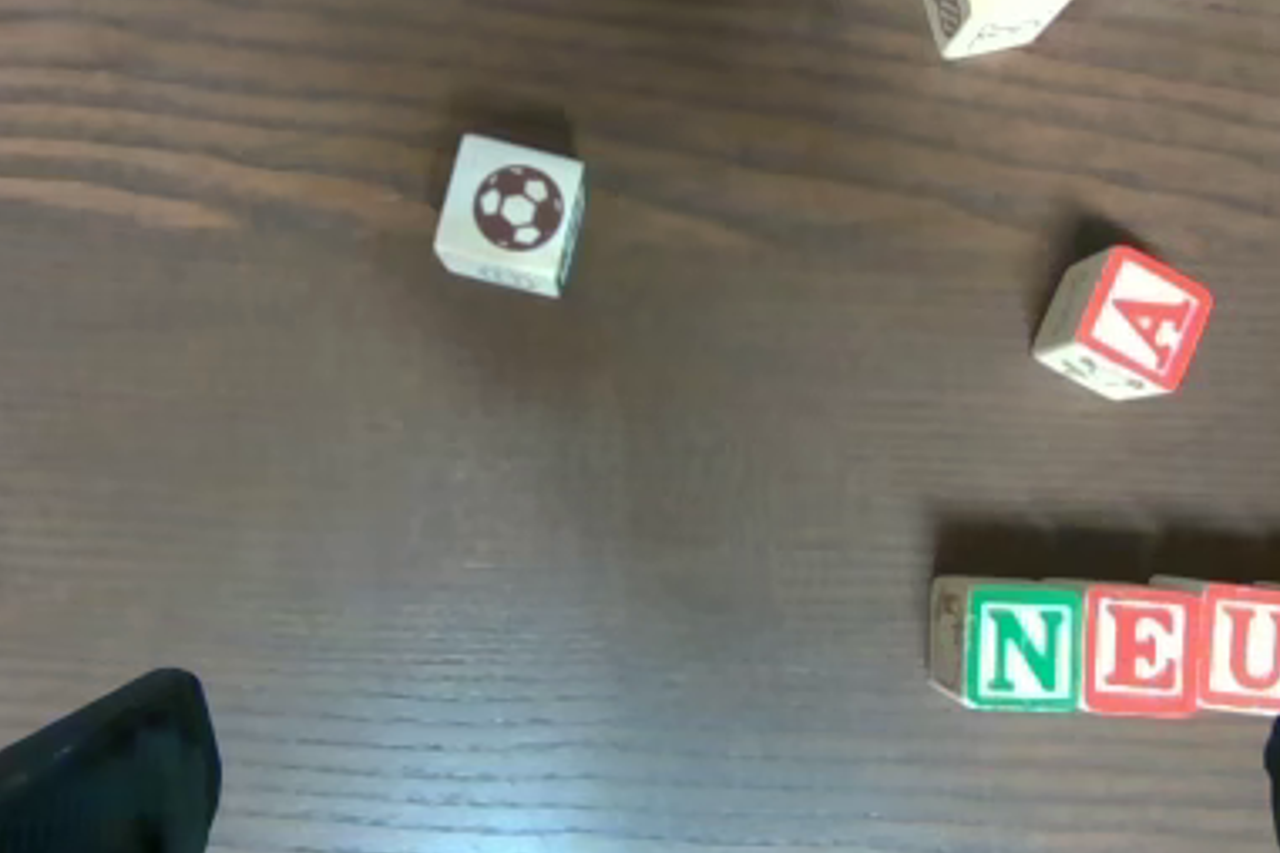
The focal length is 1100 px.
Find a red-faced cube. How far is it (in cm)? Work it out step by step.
Location: (1140, 619)
Endpoints: (1138, 713), (1142, 588)
Size in the image = sqrt((1142 - 1138)^2 + (713 - 588)^2) = 125 px
True size: about 3.0 cm
Depth = focal length * true size / size in the image = 1100 * 3.0 / 125 = 26.4 cm
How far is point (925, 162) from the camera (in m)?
0.31
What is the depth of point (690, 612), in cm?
28.7
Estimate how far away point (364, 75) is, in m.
0.29
